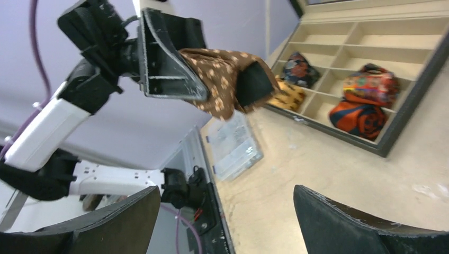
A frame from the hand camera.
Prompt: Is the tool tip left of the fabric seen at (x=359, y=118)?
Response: Yes

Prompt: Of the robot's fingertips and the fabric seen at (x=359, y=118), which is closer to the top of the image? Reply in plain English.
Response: The fabric seen at (x=359, y=118) is closer to the top edge than the robot's fingertips.

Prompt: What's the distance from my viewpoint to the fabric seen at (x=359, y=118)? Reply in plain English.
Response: Its depth is about 36.7 cm.

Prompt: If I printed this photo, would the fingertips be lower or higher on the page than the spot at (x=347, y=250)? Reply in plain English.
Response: In the photo, the fingertips appear higher than the spot at (x=347, y=250).

